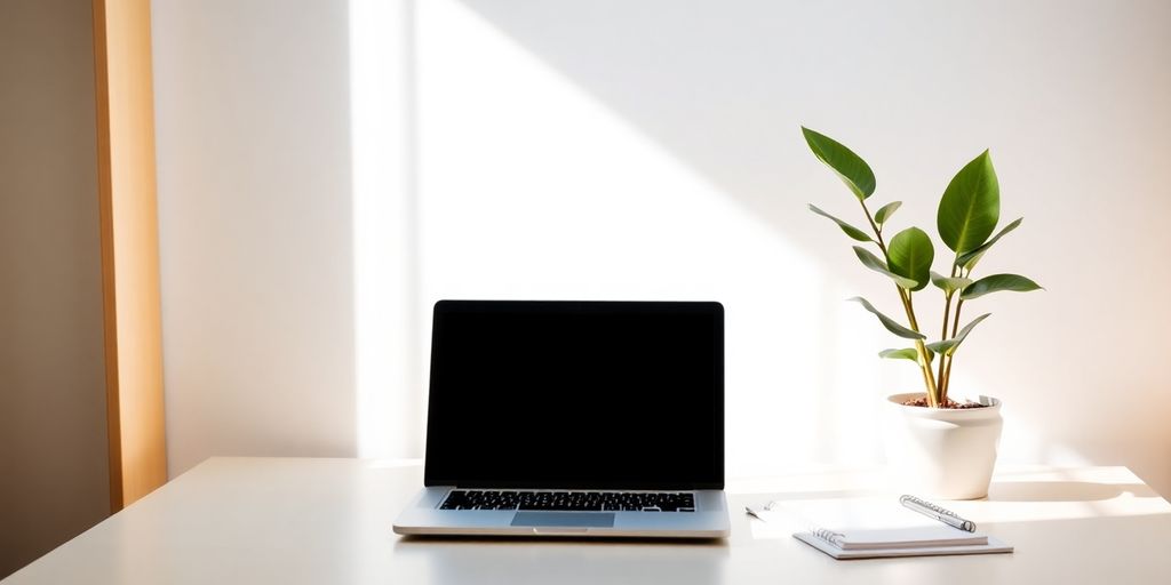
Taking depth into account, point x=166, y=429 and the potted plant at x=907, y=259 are 0.94 m apart.
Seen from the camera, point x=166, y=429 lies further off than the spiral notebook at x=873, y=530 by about 0.39 m.
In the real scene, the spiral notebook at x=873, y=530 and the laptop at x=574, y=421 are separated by 0.34 m, point to point.
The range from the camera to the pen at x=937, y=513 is 1.42 m.
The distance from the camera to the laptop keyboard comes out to 1.46 m.
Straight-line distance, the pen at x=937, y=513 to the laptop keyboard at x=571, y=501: 0.37 m.
